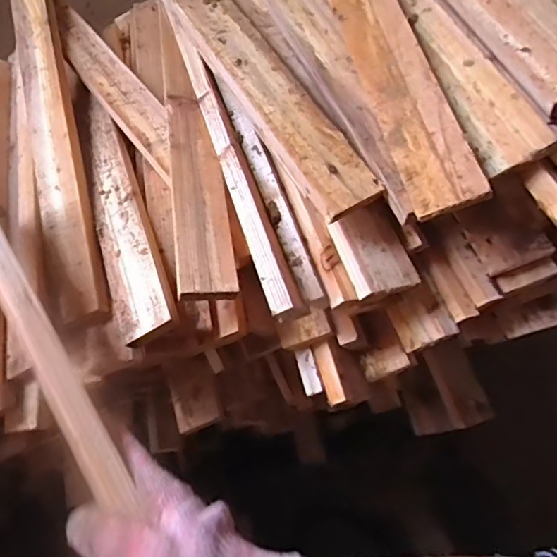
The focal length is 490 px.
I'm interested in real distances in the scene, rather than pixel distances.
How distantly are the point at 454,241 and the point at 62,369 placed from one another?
0.353 metres

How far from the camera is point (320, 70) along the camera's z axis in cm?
44.7

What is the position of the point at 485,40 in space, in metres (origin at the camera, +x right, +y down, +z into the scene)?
(0.169, -0.198, 0.408)

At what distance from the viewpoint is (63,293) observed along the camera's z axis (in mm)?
466

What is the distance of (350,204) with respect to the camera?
402mm

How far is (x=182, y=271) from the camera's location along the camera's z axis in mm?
425

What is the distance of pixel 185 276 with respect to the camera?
0.423 metres

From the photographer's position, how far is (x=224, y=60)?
0.443m

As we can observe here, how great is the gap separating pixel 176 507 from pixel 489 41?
424 millimetres

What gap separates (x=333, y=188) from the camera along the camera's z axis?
1.333 feet

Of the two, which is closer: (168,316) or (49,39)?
(168,316)

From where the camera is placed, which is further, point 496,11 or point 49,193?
point 49,193

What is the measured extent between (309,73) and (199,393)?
1.195ft

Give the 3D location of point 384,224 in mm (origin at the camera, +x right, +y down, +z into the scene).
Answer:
(92, -51, 455)

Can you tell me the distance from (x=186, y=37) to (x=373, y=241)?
0.298 meters

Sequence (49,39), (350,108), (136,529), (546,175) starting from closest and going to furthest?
(136,529)
(546,175)
(350,108)
(49,39)

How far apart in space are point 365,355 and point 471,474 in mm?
1052

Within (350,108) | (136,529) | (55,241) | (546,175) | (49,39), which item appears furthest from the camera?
(49,39)

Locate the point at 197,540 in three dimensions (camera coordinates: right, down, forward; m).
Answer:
(-0.053, 0.159, 0.328)

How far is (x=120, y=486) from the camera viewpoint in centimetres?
35.2

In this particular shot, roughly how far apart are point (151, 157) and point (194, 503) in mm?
330

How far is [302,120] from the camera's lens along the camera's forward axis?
0.429m
